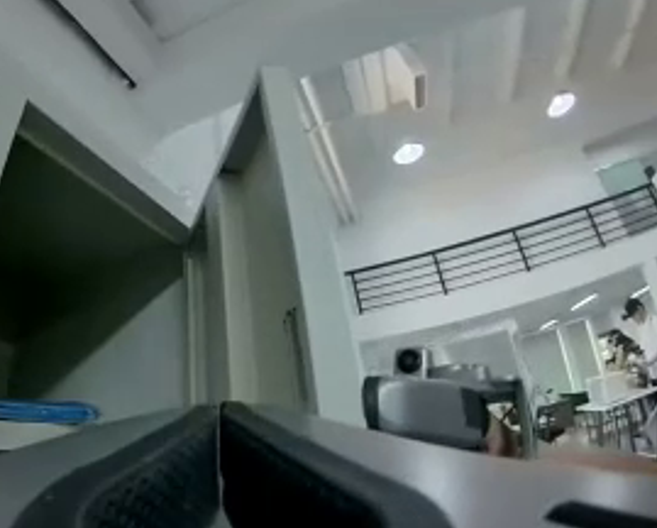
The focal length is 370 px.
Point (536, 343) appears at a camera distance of 6.5 m.
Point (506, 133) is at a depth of 6.1 m.
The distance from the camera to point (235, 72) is 1.1 m.
